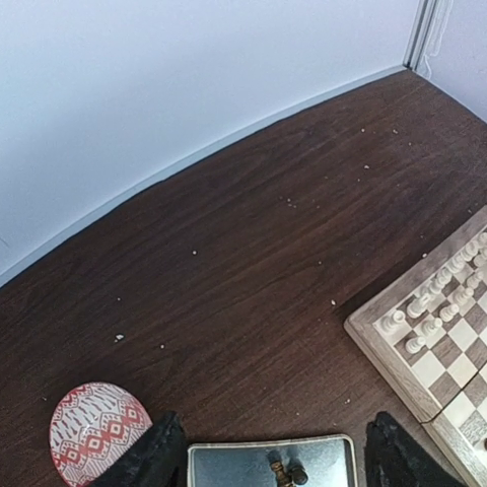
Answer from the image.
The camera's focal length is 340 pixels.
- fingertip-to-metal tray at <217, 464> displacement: left 5.8cm, down 22.9cm, forward 12.0cm
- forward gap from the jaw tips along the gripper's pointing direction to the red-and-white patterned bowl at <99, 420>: 13.7cm
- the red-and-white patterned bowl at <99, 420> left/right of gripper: left
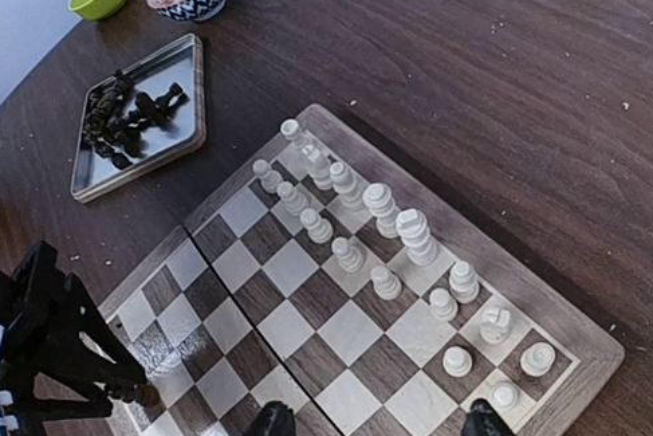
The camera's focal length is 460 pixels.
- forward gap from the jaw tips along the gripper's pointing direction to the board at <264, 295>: 16.8cm
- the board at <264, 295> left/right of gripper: left
